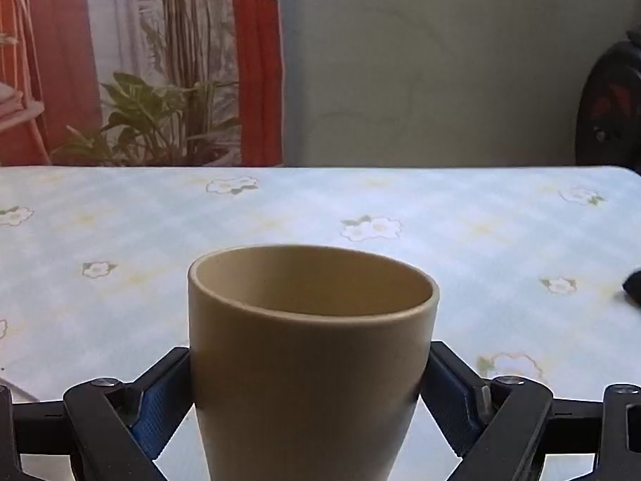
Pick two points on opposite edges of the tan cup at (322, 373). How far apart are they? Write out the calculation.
Actual size ≈ 5.1 cm
Endpoints: (192, 373), (422, 373)
Size in the image = 422 - 192 = 230 px
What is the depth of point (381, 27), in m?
1.23
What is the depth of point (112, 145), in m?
0.95
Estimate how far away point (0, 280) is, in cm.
31.8
